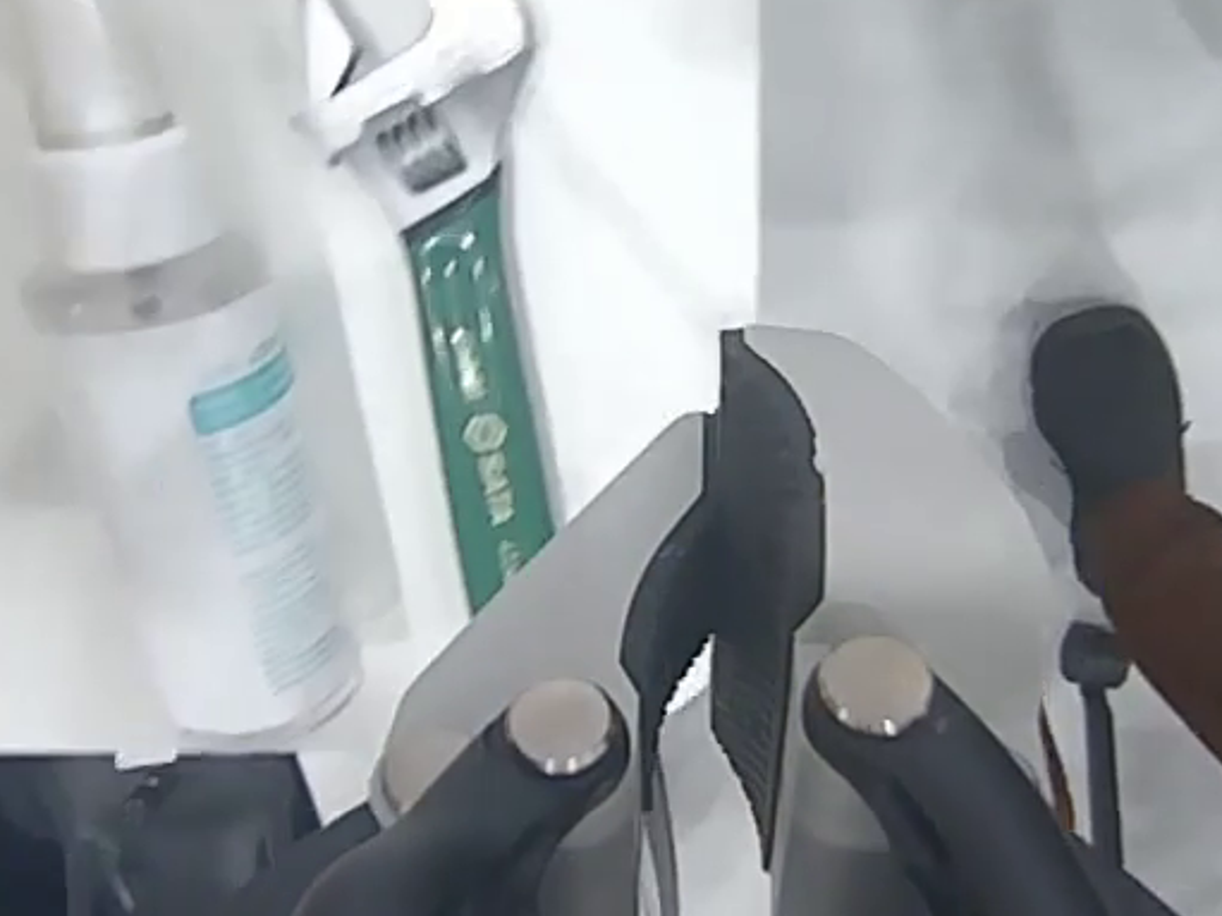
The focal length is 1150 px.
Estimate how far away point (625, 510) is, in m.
0.114
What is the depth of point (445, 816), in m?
0.081
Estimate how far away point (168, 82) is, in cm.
19.8
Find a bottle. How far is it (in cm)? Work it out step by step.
Pixel: (154, 304)
Opposite edges: (65, 389), (276, 318)
Size in pixels = sqrt((276 - 65)^2 + (389 - 318)^2) = 223 px
Physical size: about 3.5 cm
Depth = focal length * physical size / size in pixels = 1150 * 3.5 / 223 = 18.0 cm
